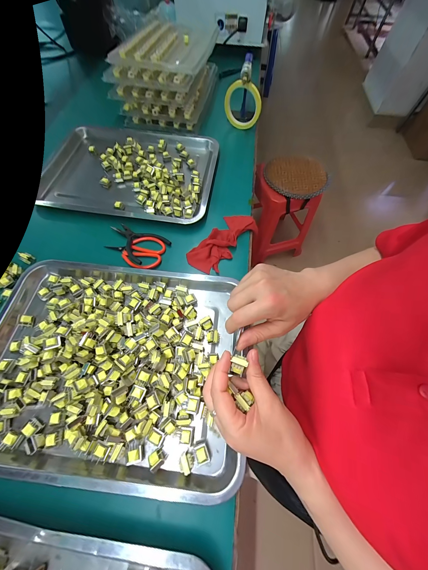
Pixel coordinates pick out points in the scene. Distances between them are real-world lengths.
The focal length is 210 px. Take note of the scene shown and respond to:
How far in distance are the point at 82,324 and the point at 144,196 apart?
29.4cm

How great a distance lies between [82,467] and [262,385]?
0.246 meters

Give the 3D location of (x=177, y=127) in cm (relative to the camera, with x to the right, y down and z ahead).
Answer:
(-9.8, -42.6, 56.4)

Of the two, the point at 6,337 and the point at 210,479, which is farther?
the point at 6,337

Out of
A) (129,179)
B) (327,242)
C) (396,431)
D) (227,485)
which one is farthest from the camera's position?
(327,242)

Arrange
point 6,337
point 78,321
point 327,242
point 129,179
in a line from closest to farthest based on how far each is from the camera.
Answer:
point 78,321
point 6,337
point 129,179
point 327,242

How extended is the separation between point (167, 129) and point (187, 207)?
0.294 meters

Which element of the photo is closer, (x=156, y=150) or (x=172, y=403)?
(x=172, y=403)

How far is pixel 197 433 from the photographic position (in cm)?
28.4

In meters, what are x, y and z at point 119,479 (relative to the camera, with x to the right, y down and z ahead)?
(-0.112, 0.232, 0.248)

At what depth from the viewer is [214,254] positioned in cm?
39.6

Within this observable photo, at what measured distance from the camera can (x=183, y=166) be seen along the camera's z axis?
0.512 metres

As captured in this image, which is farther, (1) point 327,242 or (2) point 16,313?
(1) point 327,242

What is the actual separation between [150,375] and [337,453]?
0.222m

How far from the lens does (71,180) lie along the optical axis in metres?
0.492

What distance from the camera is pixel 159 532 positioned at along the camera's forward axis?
24.8 centimetres

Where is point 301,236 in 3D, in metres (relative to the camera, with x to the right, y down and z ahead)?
(0.469, -0.262, 1.122)

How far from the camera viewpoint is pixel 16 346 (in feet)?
1.020

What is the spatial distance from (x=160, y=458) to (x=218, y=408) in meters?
0.126

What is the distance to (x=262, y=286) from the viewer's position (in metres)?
0.236

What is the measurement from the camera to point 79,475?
24.9cm

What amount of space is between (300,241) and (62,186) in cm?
106.4

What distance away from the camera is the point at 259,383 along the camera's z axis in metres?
0.223
